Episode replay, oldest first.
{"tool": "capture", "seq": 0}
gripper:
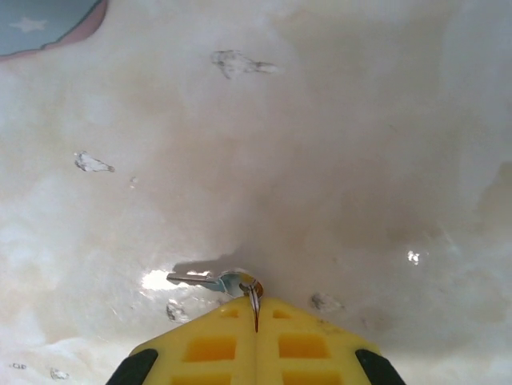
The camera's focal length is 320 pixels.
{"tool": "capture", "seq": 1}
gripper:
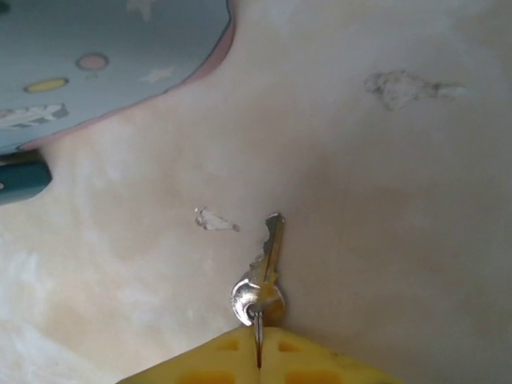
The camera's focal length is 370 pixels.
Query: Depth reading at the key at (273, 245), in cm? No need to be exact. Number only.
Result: 9
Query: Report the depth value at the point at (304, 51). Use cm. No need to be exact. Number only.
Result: 7
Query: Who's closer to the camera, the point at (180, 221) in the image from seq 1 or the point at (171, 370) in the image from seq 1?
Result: point at (171, 370) in the image from seq 1
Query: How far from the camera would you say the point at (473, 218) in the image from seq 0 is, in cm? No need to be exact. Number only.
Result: 8
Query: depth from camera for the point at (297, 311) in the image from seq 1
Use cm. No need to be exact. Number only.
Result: 9
